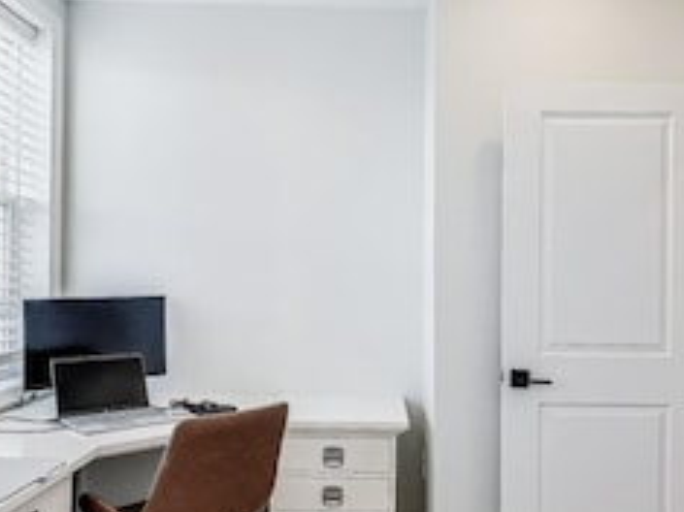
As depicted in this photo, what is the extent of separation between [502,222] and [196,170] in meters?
1.51

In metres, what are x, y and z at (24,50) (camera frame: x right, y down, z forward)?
(-1.33, -0.85, 3.30)

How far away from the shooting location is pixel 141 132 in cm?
355

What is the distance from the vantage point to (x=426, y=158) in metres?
3.31

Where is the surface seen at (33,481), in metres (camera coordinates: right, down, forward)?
(-0.81, 0.61, 1.97)

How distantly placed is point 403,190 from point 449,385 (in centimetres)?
106

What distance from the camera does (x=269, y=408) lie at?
2.39 meters

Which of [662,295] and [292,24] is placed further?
[292,24]

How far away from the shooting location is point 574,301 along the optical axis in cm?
268

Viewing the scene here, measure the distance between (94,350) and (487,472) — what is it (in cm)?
167

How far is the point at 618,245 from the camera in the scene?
2670mm

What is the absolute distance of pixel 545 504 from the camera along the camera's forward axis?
2.64 m

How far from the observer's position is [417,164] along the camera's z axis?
3.51 metres

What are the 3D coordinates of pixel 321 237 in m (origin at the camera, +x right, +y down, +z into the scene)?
(-0.08, -0.07, 3.49)

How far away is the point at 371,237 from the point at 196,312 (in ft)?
2.92

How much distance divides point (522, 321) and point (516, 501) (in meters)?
0.67

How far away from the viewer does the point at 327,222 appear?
11.5 feet

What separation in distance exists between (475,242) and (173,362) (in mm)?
1556

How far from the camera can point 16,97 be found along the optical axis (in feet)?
10.5
